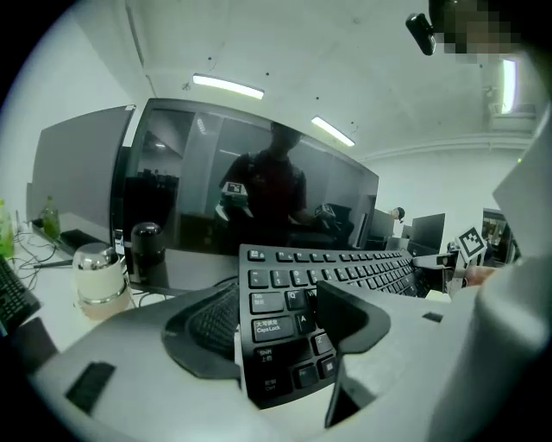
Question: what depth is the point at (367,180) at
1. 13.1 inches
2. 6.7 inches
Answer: 1

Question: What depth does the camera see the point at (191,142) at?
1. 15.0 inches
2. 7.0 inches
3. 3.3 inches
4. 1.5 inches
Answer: 2

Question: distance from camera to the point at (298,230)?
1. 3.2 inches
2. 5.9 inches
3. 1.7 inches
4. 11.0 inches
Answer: 4

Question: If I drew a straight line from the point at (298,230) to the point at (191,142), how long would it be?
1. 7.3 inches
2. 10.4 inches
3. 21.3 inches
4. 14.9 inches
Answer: 2

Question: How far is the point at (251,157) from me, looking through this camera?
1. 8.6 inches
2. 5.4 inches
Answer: 1

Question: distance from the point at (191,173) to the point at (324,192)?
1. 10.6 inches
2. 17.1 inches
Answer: 1

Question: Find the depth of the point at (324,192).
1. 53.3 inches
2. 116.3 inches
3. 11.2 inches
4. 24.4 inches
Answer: 3

